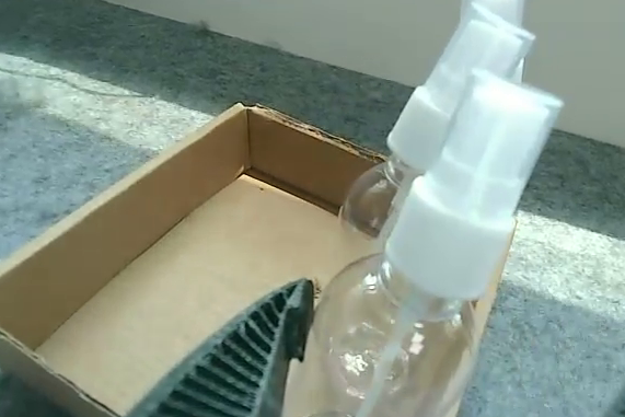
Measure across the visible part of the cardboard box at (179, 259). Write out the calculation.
Physical size ~ 16.6 cm
Edge pixels: (9, 370), (354, 145)
Size in pixels = sqrt((354 - 9)**2 + (370 - 145)**2) = 412 px
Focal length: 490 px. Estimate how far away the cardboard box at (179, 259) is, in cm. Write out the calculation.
Depth = focal length * physical size / size in pixels = 490 * 16.6 / 412 = 19.7 cm
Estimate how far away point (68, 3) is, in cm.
40.4
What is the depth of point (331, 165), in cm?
25.6
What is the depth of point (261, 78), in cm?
36.5
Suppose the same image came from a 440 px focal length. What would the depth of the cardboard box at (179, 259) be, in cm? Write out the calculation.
Depth = focal length * physical size / size in pixels = 440 * 16.6 / 412 = 17.7 cm
